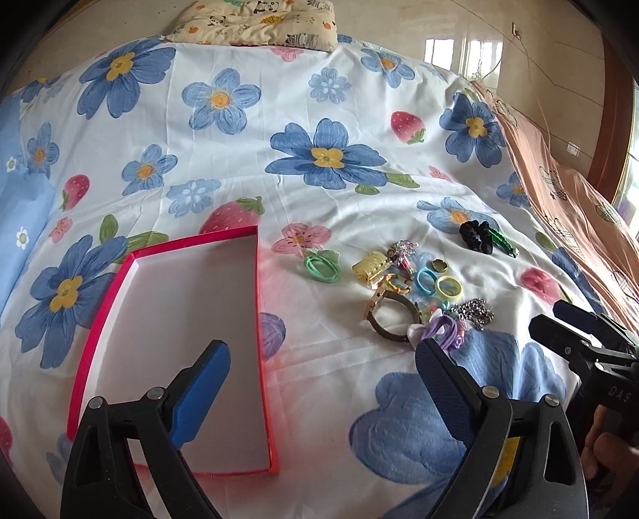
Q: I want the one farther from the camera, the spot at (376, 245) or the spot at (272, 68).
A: spot at (272, 68)
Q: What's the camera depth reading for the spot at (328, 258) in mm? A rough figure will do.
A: 294
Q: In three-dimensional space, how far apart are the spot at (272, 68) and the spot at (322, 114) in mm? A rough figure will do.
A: 179
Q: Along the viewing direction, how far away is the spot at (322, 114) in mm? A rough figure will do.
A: 526
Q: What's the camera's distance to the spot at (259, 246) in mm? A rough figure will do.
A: 300
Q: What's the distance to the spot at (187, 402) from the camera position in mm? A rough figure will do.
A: 65
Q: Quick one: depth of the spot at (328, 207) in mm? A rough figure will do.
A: 389
